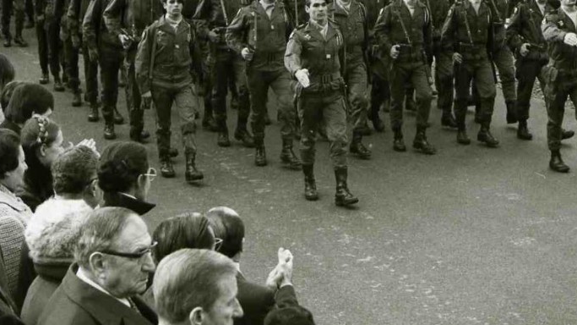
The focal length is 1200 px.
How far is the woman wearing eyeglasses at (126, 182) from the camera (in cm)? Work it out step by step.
Opposite edges: (136, 142), (137, 214)
Actual size ≈ 36.4 cm
Apparent size = √((137 − 136)² + (214 − 142)²) = 72 px
Distance from the camera = focal length × actual size ÷ apparent size = 1200 × 36.4 ÷ 72 = 606.7 cm
